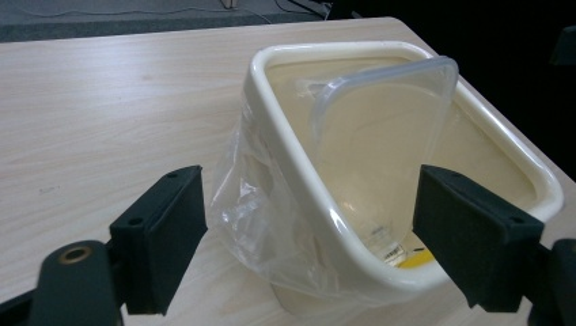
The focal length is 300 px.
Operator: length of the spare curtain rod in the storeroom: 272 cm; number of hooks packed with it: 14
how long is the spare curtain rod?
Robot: 272 cm
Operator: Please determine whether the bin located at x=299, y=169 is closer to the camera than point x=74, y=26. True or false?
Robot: True
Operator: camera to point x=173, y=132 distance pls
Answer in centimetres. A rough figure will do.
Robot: From the viewpoint of this photo, point x=173, y=132 is 31 centimetres away.
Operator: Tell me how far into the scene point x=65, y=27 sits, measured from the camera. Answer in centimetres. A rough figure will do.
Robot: The camera is separated from point x=65, y=27 by 132 centimetres.
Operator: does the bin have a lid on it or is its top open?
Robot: its top is open, with no lid covering it.
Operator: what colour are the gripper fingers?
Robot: the gripper fingers are black.
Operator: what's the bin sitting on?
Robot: it's sitting on a light wooden tabletop.
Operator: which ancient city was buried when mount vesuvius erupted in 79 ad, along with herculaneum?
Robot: pompeii
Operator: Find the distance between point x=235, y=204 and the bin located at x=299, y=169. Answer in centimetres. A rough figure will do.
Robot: Straight-line distance, point x=235, y=204 to the bin located at x=299, y=169: 7 centimetres.
